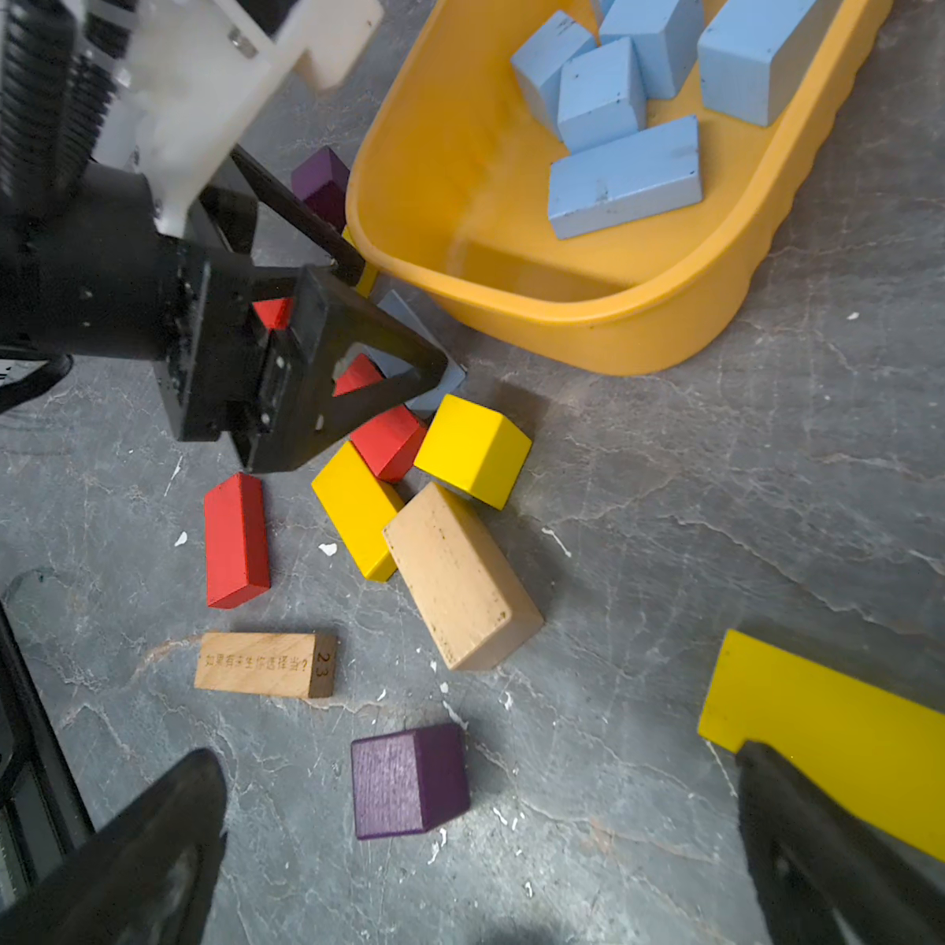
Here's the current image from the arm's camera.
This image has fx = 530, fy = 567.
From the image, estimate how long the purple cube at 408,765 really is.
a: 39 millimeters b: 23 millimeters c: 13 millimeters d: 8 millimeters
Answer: a
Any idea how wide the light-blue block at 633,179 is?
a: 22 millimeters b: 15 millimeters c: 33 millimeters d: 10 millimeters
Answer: c
